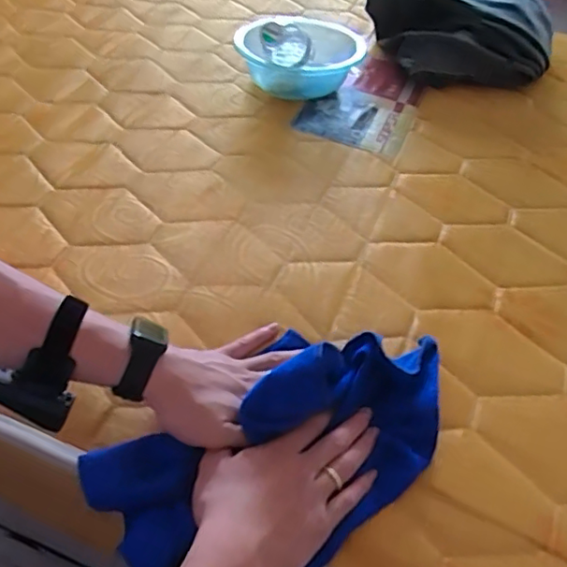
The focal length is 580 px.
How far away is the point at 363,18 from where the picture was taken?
114.4 centimetres

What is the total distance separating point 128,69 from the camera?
3.137ft

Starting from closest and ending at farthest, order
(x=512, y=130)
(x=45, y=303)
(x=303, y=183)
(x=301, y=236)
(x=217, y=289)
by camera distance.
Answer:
(x=45, y=303)
(x=217, y=289)
(x=301, y=236)
(x=303, y=183)
(x=512, y=130)

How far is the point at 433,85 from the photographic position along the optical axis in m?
0.96

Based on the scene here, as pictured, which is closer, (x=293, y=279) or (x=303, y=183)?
(x=293, y=279)

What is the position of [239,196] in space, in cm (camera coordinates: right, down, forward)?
(-5.6, -11.0, 73.9)

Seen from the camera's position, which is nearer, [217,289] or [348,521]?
[348,521]

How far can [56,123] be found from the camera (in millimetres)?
833

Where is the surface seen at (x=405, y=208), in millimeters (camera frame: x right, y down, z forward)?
(153, -95, 739)

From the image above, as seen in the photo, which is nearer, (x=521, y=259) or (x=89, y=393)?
(x=89, y=393)

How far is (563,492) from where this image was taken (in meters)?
0.50

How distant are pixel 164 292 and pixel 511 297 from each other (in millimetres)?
377

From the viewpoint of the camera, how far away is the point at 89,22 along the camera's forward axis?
1056 millimetres

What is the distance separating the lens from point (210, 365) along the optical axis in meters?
0.51

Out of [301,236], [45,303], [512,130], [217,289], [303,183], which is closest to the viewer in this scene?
[45,303]

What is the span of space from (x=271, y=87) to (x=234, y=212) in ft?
0.98

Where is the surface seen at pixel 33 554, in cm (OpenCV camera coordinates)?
(-41.9, 45.3, 96.8)

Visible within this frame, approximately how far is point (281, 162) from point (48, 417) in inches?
18.11

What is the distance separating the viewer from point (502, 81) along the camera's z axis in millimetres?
953

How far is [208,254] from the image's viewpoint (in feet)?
2.17

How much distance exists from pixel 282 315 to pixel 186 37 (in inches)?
26.44

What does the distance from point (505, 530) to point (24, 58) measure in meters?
0.95

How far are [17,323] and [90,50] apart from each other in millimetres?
705
